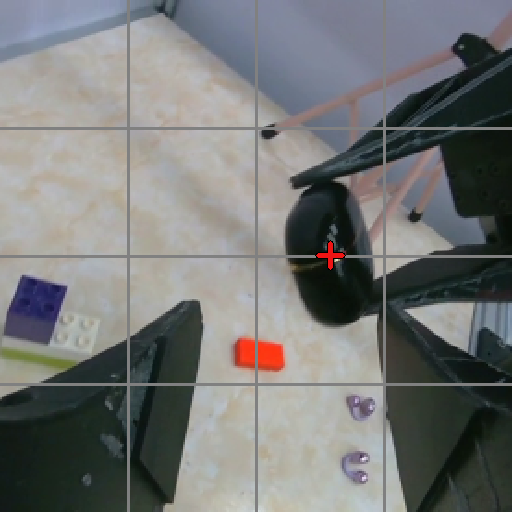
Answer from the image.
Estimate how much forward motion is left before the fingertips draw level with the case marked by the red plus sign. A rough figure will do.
1 cm
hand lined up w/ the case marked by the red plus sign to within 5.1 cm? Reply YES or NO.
YES
